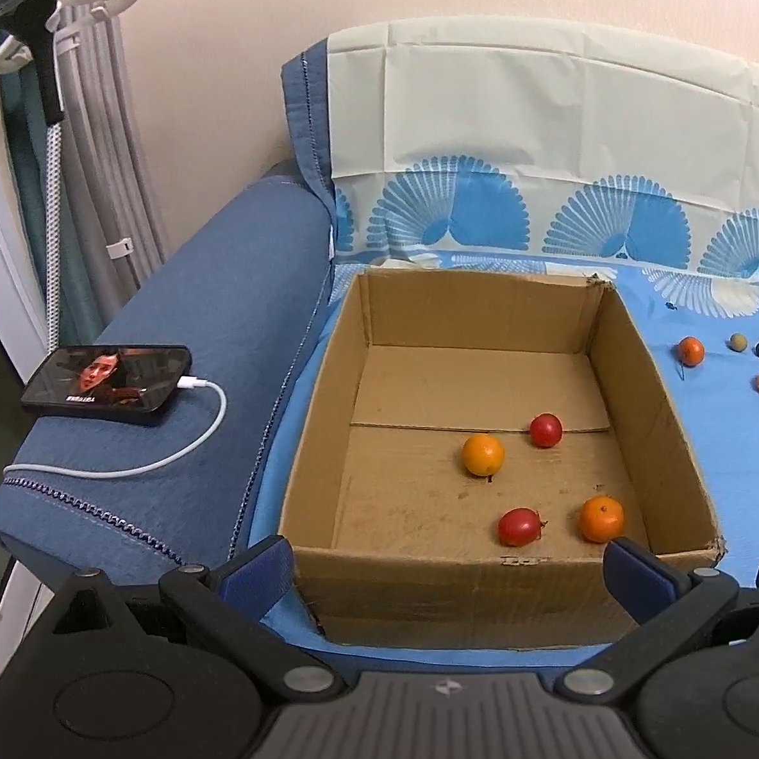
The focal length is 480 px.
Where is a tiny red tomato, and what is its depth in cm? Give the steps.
Position in the image: (519, 527)
Endpoints: (497, 527), (541, 527)
Size in pixels = 541 - 497 = 44 px
Actual size ~ 3.5 cm
Depth = focal length * actual size / size in pixels = 480 * 3.5 / 44 = 38.2 cm
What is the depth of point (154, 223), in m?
0.859
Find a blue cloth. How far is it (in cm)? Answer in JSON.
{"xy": [245, 293], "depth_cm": 45.1}
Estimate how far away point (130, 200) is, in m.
0.750
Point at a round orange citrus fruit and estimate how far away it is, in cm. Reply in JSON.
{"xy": [600, 522], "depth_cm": 36.1}
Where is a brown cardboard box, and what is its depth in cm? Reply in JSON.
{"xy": [433, 359], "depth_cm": 54.3}
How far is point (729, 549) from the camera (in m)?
0.402
